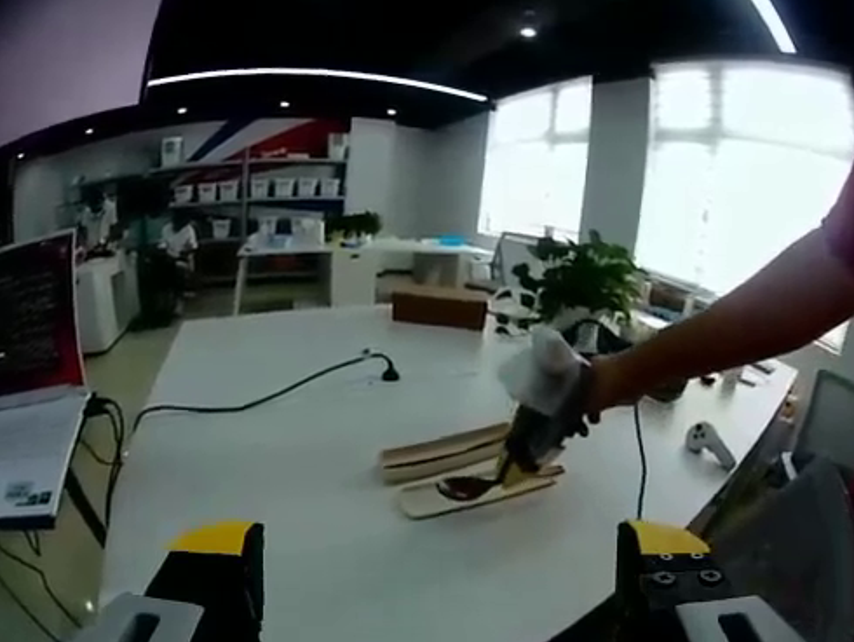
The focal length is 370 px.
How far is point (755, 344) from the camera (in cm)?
24.7
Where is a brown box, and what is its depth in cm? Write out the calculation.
Location: (419, 302)
Endpoints: (392, 301), (485, 311)
Size in pixels = √((485 - 392)² + (311 - 301)²) = 94 px
Real size ≈ 29.9 cm
Depth = focal length · real size / size in pixels = 370 · 29.9 / 94 = 117.7 cm
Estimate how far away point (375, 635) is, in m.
0.27
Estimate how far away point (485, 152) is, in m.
4.56
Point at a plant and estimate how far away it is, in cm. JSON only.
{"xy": [593, 276], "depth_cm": 106.4}
